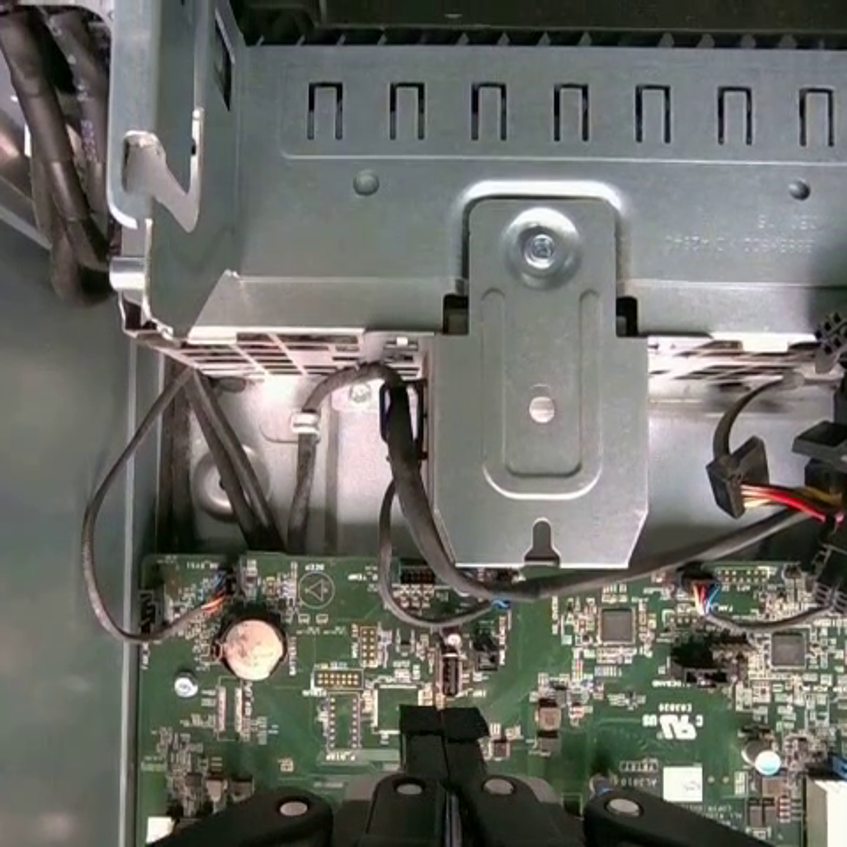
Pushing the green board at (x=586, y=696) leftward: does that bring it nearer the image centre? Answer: yes
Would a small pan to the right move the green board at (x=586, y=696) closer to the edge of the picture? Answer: no
